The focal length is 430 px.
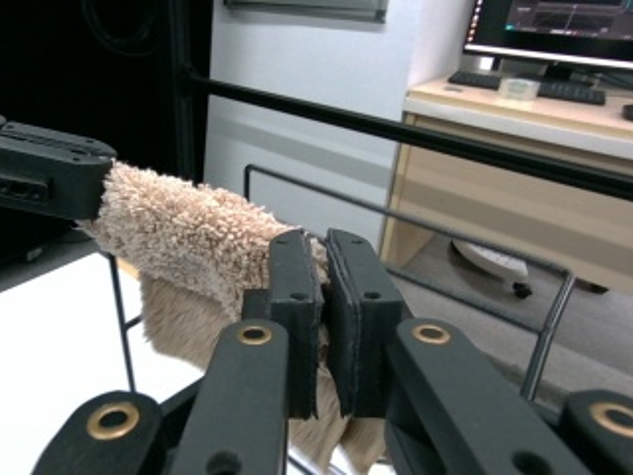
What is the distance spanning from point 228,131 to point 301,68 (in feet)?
1.607

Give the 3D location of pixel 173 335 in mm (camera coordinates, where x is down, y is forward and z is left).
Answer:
(40, 171, 59)

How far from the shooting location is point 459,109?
1210 mm

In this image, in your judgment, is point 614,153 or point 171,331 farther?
point 614,153

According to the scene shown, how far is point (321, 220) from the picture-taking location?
1662 millimetres

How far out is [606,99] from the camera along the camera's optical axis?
1313mm

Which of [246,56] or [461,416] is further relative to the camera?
[246,56]

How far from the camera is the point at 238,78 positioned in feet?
5.256

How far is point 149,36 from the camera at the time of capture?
4.558ft

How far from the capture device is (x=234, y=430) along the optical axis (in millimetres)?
48

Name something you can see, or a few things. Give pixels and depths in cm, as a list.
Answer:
- towel (186, 238): 14.7 cm

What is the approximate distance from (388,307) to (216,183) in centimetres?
194.5

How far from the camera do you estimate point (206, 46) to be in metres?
1.411

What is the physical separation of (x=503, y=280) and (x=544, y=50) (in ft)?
2.748

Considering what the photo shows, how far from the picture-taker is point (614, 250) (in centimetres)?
117.9

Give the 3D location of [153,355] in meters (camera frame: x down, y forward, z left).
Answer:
(0.133, 0.467, 0.184)

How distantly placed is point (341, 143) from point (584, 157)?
70.2cm

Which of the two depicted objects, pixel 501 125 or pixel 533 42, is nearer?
pixel 501 125
